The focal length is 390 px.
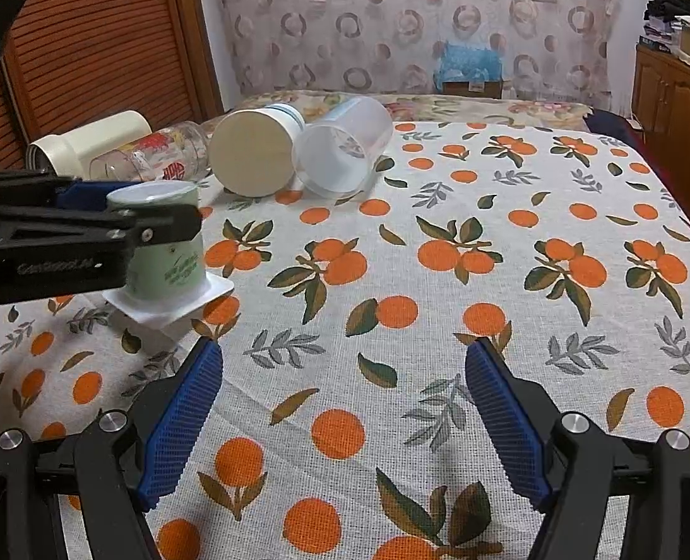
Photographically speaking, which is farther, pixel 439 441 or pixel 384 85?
pixel 384 85

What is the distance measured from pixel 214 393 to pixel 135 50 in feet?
4.24

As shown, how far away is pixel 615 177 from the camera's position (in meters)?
0.26

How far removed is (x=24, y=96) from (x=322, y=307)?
0.98 m

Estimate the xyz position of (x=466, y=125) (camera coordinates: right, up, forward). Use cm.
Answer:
(12.5, 15.6, 36.2)

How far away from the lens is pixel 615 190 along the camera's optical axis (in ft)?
0.81

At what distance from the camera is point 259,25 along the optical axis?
6.172ft

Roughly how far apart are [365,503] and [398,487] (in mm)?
13

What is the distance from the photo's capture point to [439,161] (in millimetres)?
307

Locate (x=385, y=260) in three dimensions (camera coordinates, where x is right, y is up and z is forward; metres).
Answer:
(0.023, 0.011, 0.221)

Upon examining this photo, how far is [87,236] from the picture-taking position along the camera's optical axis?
0.11 meters

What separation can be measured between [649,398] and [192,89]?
1.55 meters

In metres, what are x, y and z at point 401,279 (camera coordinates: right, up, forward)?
(0.030, 0.000, 0.207)

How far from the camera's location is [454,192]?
26.8cm

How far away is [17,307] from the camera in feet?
0.74

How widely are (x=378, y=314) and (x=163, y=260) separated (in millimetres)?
110

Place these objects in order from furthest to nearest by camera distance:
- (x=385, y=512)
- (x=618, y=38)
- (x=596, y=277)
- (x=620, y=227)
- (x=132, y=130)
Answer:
(x=618, y=38)
(x=132, y=130)
(x=620, y=227)
(x=596, y=277)
(x=385, y=512)

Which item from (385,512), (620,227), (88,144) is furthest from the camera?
(88,144)

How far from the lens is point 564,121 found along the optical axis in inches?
41.71

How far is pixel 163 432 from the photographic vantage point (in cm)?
7.4

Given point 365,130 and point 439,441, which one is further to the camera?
point 365,130

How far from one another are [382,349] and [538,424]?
0.10 m

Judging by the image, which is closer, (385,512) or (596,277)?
(385,512)
